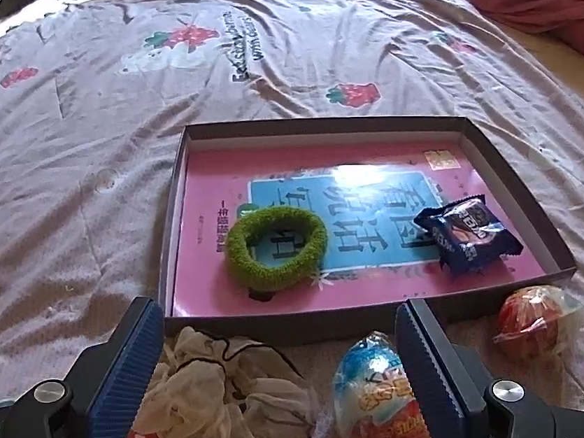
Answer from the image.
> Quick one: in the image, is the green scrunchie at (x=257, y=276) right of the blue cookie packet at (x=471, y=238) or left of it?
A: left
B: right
A
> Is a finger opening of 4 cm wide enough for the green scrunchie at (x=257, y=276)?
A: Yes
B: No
B
